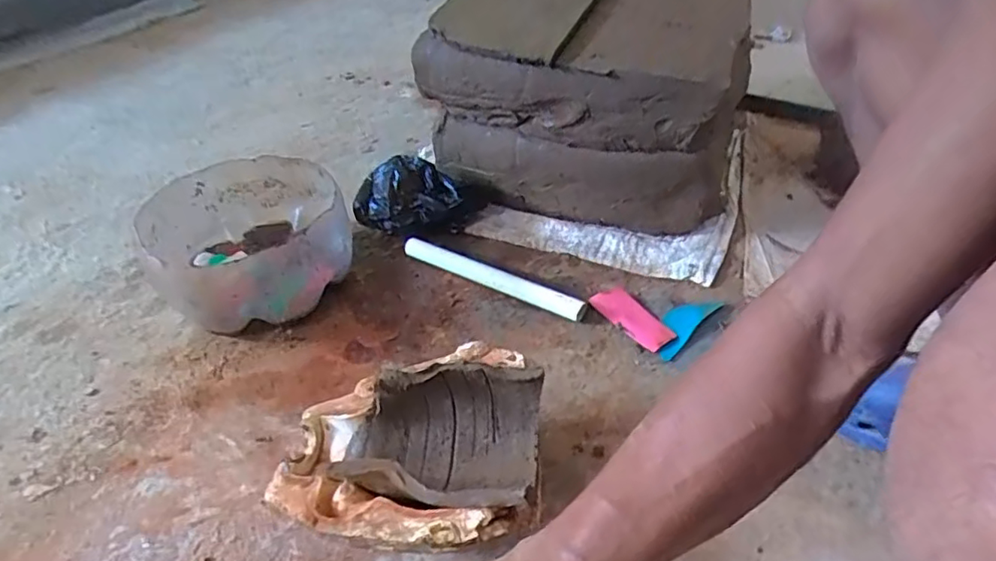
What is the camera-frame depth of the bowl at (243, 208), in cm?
76.1
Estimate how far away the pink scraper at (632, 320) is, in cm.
71.3
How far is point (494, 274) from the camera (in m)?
0.754
